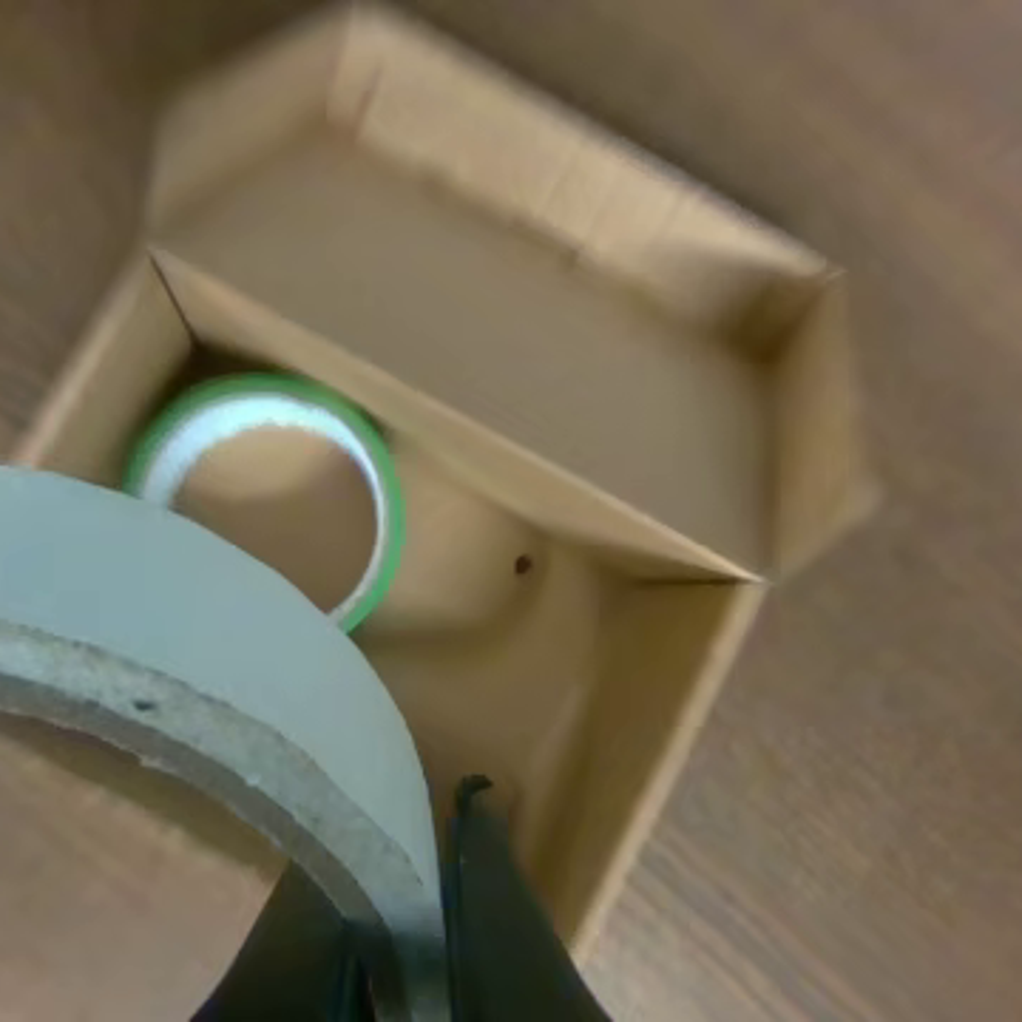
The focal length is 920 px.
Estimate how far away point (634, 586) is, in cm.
33.4
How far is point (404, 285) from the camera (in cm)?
28.7
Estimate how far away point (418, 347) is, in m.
0.266
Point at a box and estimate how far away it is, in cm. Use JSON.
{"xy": [427, 245], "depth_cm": 31.3}
